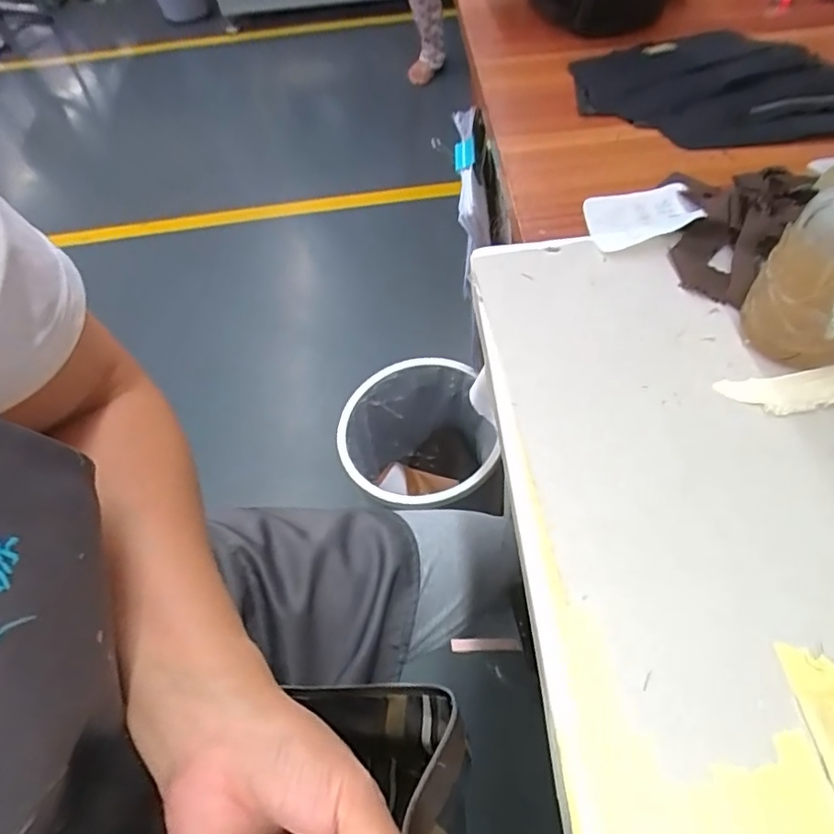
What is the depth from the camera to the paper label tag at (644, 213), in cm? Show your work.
Edge pixels: (588, 231), (702, 208)
True size parallel to the image plane ≈ 9.1 cm
Size in the image = √((702 − 588)² + (231 − 208)²) = 116 px
Focal length ≈ 570 px
Depth = focal length × true size ÷ size in the image = 570 × 9.1 ÷ 116 = 44.7 cm
